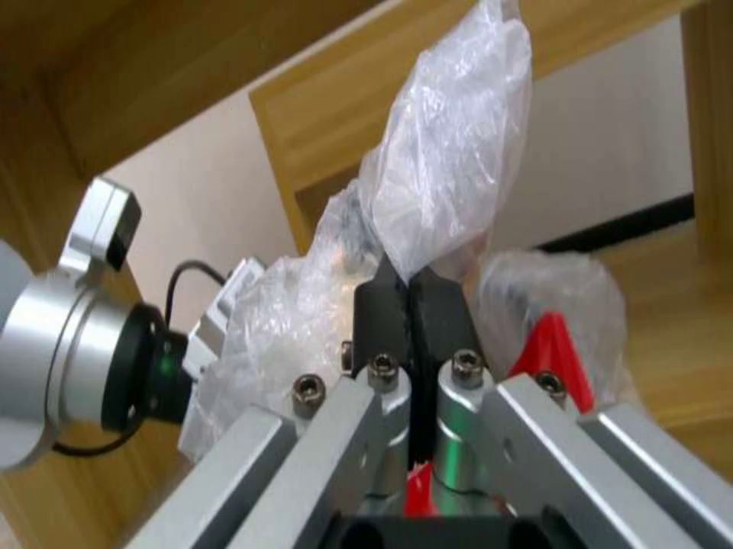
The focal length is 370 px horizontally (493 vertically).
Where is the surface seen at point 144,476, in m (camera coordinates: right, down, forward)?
(-0.566, 0.388, 0.934)

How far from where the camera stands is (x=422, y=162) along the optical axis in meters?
0.134

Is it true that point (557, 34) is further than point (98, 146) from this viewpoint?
No

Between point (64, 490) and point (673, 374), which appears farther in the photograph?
point (64, 490)

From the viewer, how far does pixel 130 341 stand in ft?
0.776

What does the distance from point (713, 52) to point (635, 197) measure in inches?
16.47

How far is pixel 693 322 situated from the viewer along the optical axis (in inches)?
18.29

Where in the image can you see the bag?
(450, 146)

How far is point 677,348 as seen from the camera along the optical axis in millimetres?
437

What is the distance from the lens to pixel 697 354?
0.420 metres

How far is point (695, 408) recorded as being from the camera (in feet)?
1.327

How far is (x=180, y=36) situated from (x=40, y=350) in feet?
2.395

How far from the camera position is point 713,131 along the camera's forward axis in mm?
574

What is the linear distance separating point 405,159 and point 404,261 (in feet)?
0.092

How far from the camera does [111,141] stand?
0.878 m

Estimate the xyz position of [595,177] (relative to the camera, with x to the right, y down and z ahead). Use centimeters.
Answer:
(57.2, -18.2, 91.3)

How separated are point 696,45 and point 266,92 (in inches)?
26.25

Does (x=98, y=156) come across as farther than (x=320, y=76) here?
Yes
